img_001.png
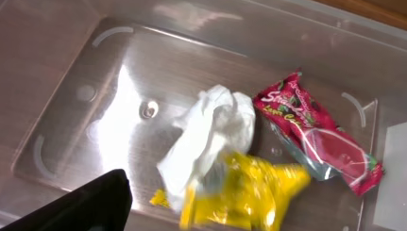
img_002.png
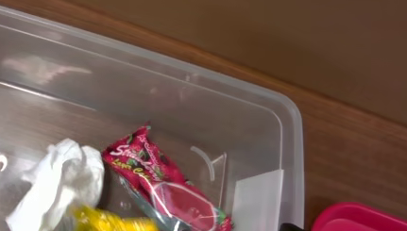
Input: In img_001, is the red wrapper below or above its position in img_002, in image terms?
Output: Above
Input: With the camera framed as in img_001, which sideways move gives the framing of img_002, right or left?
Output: Right
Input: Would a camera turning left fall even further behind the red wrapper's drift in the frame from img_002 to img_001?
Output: Yes
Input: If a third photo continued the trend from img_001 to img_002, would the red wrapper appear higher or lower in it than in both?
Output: Lower
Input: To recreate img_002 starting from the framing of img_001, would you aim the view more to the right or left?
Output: Right
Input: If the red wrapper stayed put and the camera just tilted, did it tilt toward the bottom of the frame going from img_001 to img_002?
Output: No
